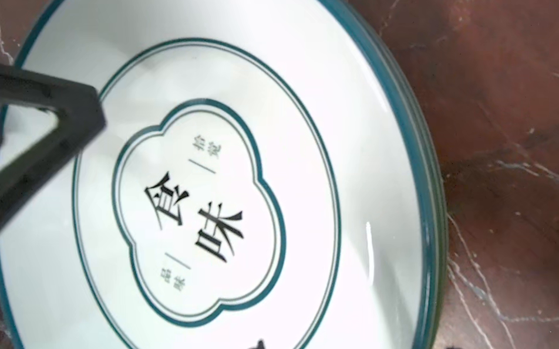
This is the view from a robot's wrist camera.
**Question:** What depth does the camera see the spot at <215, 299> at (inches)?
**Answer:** 7 in.

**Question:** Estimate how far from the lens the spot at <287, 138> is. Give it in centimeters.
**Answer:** 14 cm.

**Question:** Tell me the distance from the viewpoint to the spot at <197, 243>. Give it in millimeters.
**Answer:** 172 mm.

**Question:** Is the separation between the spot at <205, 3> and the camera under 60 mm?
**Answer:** No.

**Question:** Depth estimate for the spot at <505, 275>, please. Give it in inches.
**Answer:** 5 in.

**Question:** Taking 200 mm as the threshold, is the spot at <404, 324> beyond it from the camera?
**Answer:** No.

